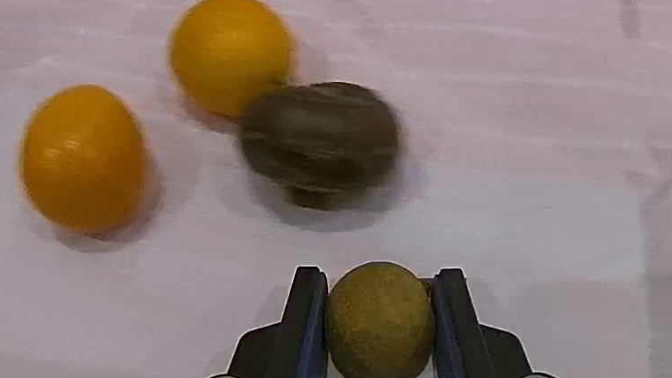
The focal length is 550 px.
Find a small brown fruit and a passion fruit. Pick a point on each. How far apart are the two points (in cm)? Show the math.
Small brown fruit: pixel (378, 325), depth ~ 10.4 cm
Passion fruit: pixel (317, 140), depth ~ 12.3 cm
Difference in the image plane ~ 3.9 cm
Depth difference = 12.3 - 10.4 = 1.9 cm
Straight-line distance = sqrt(difference in the image plane**2 + depth difference**2) = sqrt(3.9**2 + 1.9**2) = 4.3 cm
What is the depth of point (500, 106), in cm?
16.6
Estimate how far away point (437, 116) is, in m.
0.164
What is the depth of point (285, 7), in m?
0.197
